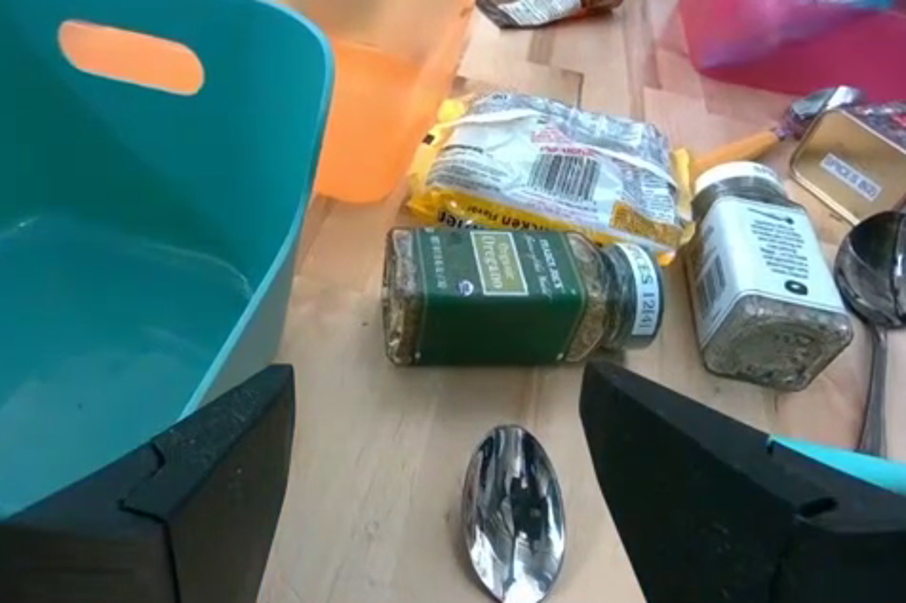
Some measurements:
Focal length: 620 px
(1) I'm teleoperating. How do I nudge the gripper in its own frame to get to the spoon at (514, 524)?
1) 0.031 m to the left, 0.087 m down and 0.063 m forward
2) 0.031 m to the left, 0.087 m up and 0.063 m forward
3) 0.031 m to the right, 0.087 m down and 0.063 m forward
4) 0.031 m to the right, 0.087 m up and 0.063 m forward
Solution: 3
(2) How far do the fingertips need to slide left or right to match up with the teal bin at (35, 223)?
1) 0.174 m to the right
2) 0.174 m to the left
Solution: 2
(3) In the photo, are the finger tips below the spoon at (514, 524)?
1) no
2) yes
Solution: 1
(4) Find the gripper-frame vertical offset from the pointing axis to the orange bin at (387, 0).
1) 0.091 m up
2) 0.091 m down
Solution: 1
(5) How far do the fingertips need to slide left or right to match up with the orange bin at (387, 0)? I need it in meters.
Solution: 0.011 m to the left.
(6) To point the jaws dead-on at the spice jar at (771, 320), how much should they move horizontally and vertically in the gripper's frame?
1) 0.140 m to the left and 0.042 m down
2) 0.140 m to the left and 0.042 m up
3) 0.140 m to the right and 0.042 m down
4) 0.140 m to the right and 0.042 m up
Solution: 3
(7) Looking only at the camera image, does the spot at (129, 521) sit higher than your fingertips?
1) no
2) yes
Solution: 1
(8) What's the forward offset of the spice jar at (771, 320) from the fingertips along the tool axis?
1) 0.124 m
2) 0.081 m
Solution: 1
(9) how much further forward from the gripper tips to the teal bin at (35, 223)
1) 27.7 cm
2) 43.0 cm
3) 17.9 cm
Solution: 3
